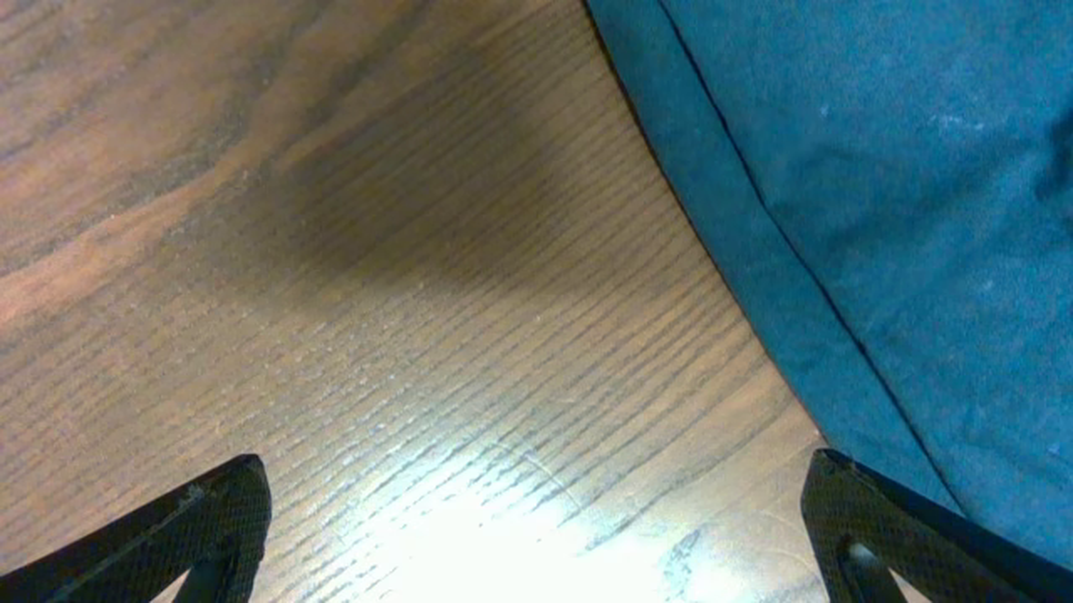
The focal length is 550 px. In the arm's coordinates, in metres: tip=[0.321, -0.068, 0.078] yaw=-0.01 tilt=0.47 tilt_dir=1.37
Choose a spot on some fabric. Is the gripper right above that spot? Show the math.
Fabric: pixel (859, 123)
Where the gripper would land: (506, 412)
Gap right in the image: about 0.116 m
Gap up in the image: about 0.098 m
Image right, in the arm's axes = (cos(yaw), sin(yaw)) = (cos(-0.01), sin(-0.01)) = (1.000, -0.010)
Image up, in the arm's axes = (-sin(yaw), cos(yaw)) = (0.010, 1.000)
Move = gap right * image right + gap up * image up = 0.116 * (1.000, -0.010) + 0.098 * (0.010, 1.000) = (0.117, 0.097) m
Goal = tip + move = (0.321, -0.068) + (0.117, 0.097) = (0.438, 0.029) m
Length of the move = sqrt(0.117^2 + 0.097^2) = 0.152 m
Lined up (within 0.02 m)? 0.152 >= 0.02, so no
